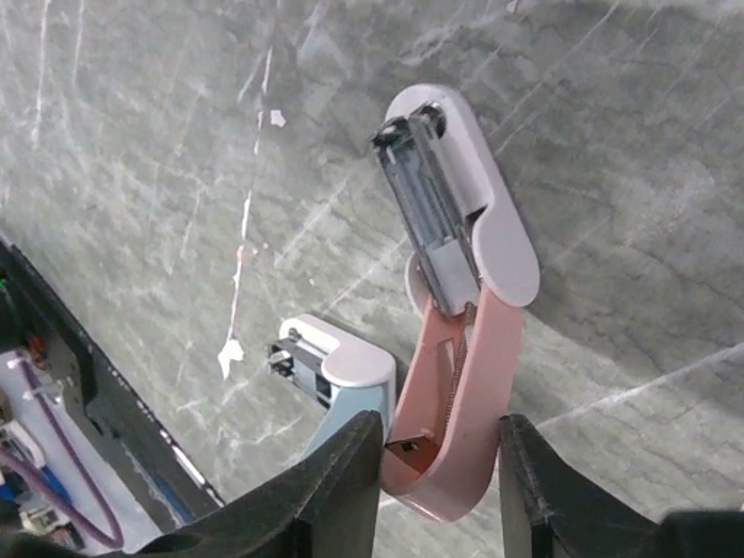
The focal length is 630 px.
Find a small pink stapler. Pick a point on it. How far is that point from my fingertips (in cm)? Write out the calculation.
Where the fingertips would meet: at (441, 425), depth ≈ 14.9 cm
Small pink stapler: at (474, 268), depth ≈ 16.1 cm
Ahead = object depth − fingertip depth = 16.1 − 14.9 = 1.2 cm
Right of the fingertips ≈ 0.8 cm
Down from the fingertips ≈ -3.8 cm
Total distance = √(ahead² + right² + down²) = √(1.2² + 0.8² + (-3.8)²) = 4.1 cm
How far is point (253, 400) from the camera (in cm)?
31.5
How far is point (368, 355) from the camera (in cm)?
22.7
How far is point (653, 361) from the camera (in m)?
0.164
